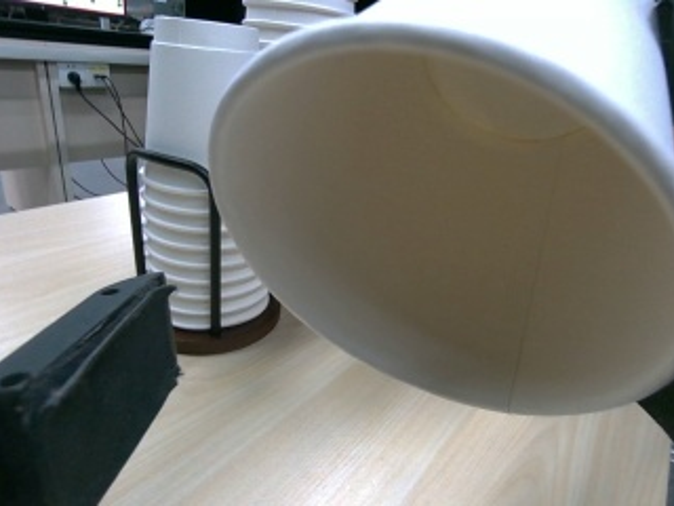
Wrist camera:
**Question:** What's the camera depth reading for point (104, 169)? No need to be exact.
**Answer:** 1561 mm

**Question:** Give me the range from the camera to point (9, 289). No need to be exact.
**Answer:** 353 mm

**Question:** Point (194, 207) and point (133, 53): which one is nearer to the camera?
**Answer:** point (194, 207)

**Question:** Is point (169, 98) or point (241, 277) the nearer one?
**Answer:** point (169, 98)

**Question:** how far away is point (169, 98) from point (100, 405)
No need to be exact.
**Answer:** 225 mm

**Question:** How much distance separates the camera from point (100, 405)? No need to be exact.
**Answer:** 70 mm

